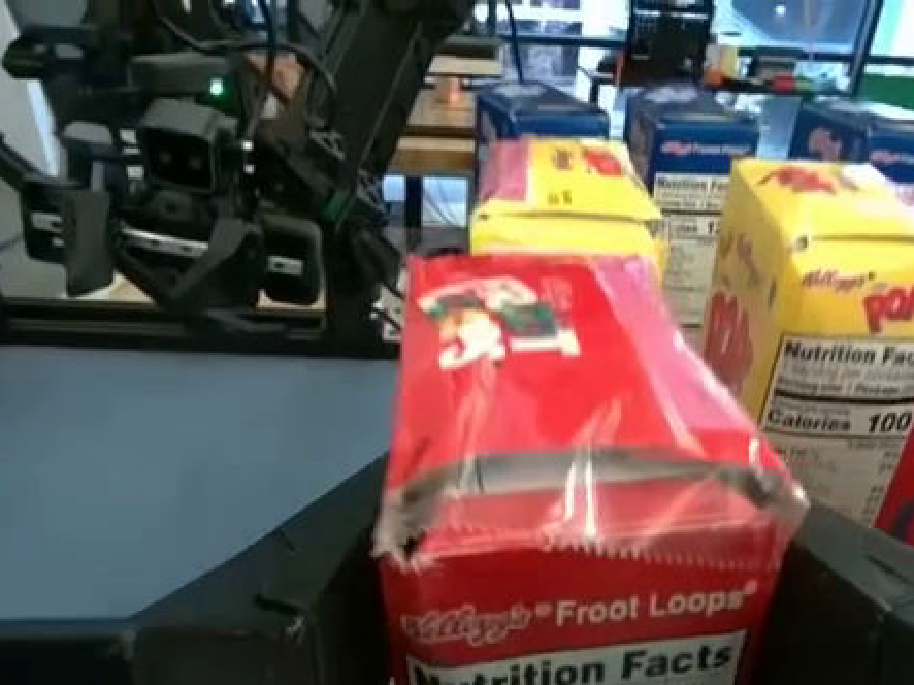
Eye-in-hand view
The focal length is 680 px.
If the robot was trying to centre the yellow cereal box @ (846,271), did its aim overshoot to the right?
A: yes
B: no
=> B
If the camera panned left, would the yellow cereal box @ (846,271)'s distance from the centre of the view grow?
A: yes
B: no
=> A
